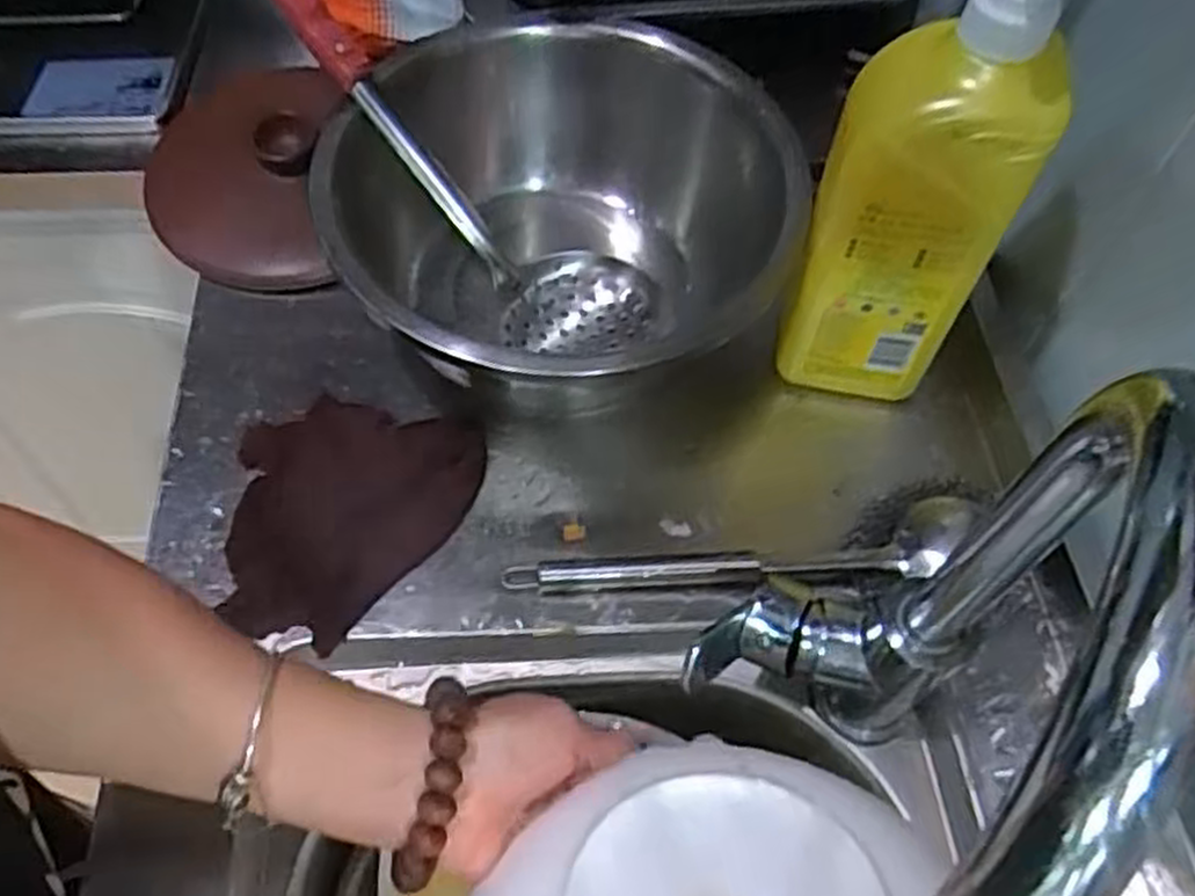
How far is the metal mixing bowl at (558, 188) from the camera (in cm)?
54.6
